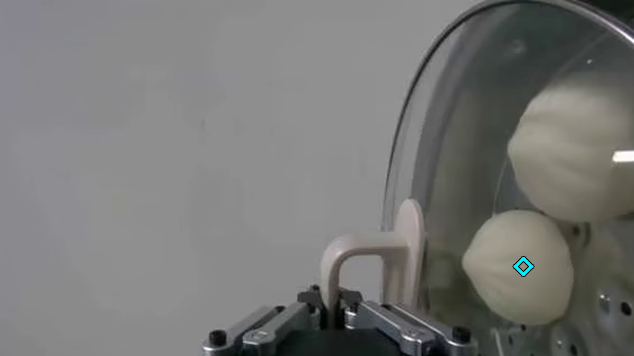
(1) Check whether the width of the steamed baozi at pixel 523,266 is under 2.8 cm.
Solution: no
